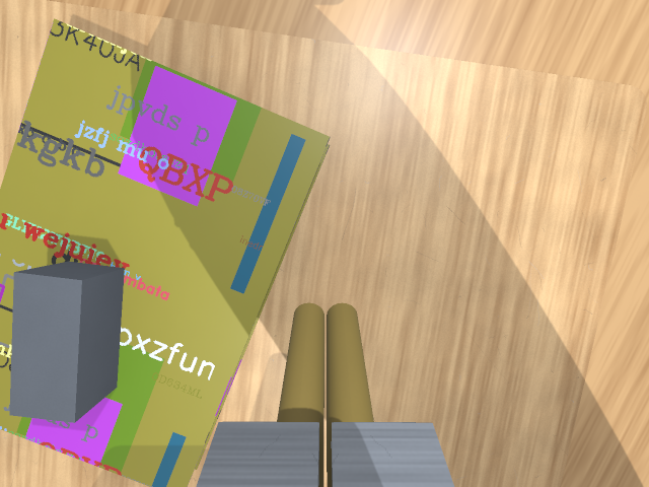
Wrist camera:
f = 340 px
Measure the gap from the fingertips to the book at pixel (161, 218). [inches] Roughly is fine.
~4 in.

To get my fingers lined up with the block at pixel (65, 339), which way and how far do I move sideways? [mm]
Left: 114 mm.

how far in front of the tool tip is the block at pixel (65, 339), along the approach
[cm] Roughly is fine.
~1 cm.

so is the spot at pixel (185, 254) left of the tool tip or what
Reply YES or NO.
YES.

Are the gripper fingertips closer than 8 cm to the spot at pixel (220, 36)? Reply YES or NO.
NO.

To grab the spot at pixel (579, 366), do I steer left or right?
Right.

